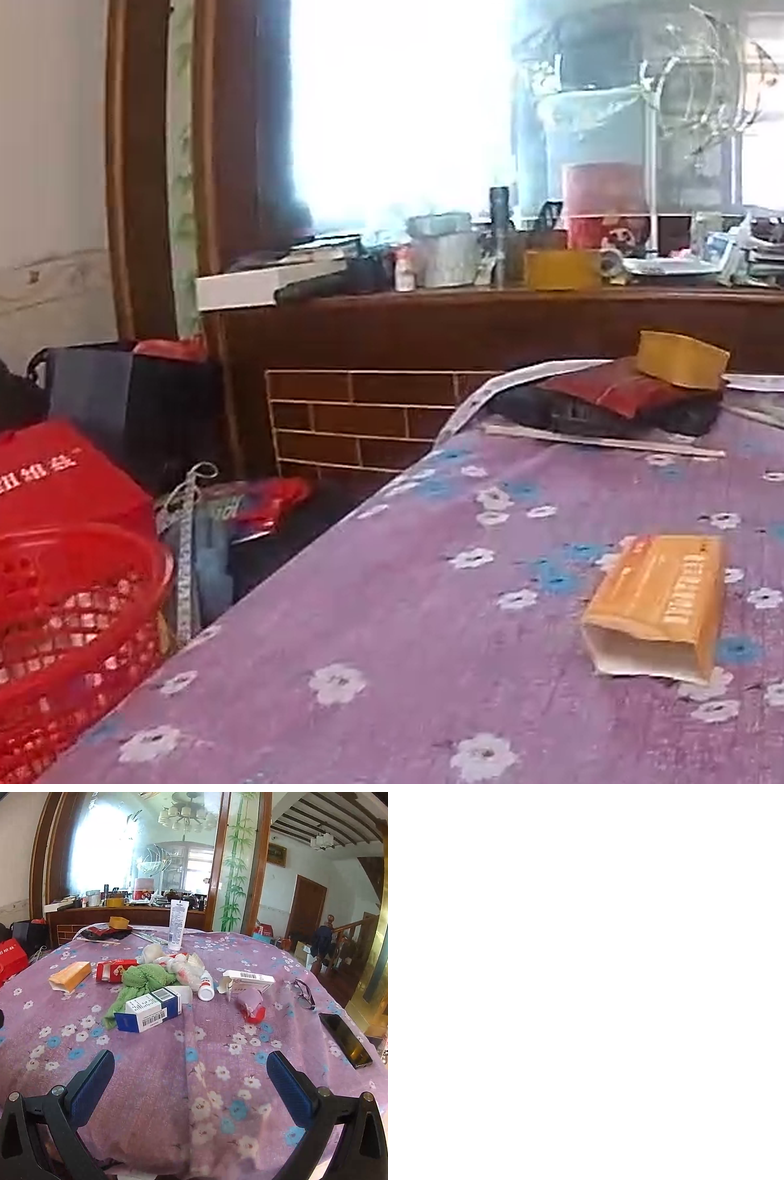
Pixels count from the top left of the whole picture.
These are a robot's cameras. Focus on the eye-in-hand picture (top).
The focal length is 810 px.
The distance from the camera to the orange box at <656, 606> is 30.1 cm.
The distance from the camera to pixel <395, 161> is 143.5 cm.
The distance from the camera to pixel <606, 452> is 59.5 cm.
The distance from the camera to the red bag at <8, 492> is 98.6 cm.
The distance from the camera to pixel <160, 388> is 130.1 cm.
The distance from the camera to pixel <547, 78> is 124.7 cm.
